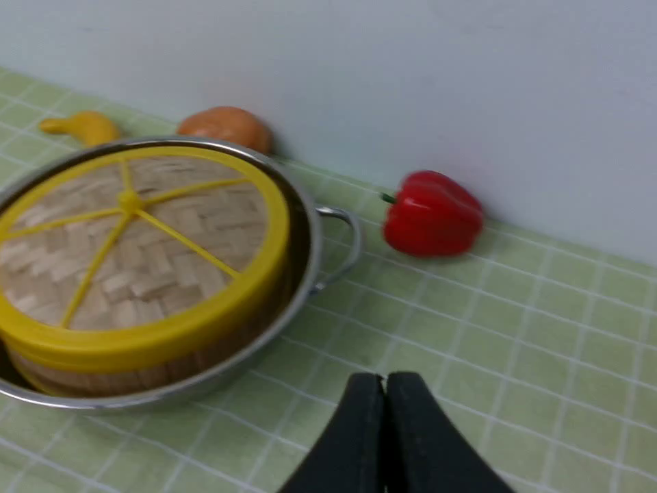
**Question:** Compare the depth of the pot at (313, 239) and the spot at (134, 330). Which is farther? Answer in JSON.
**Answer:** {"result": "pot at (313, 239)"}

**Question:** How far is the spot at (111, 68) to the pot at (313, 239) (centimeters)? Answer in JSON.
**Answer:** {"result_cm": 35.2}

**Question:** Which of the spot at (111, 68) and the spot at (103, 194) is at the front, depth-wise? Answer in JSON.
**Answer:** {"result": "spot at (103, 194)"}

**Question:** Work out which of the spot at (553, 261) and the spot at (213, 475) is closer to the camera. Answer in JSON.
**Answer:** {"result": "spot at (213, 475)"}

